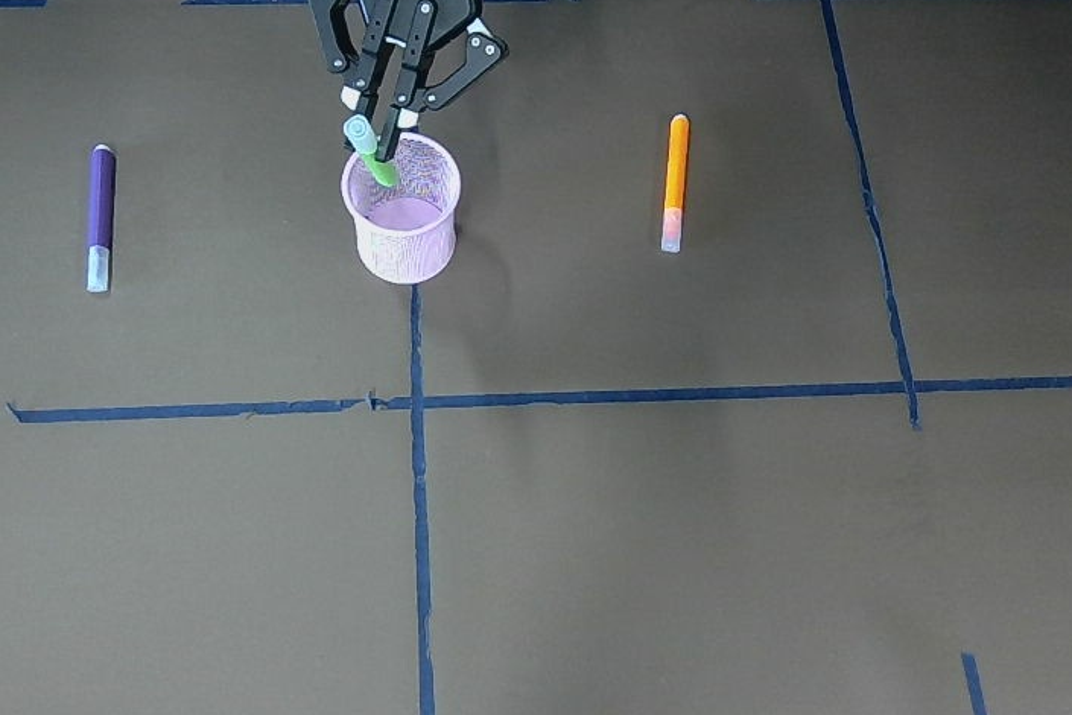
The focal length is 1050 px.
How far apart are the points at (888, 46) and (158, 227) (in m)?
0.69
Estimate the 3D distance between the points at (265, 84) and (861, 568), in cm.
64.3
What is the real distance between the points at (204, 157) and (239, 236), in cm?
8.6
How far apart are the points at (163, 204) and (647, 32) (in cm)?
46.8
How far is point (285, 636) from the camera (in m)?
0.76
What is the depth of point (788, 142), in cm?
95.3
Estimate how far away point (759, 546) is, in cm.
80.0
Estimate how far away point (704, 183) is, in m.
0.93
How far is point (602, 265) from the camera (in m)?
0.89
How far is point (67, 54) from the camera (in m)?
0.95
